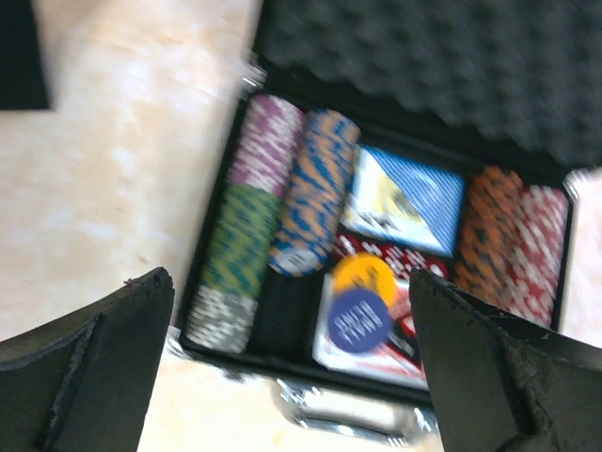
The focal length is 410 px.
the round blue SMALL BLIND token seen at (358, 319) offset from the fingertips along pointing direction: 5.5 centimetres
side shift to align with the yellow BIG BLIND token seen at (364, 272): right: 5.5 centimetres
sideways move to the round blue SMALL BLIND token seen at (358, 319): right: 4.9 centimetres
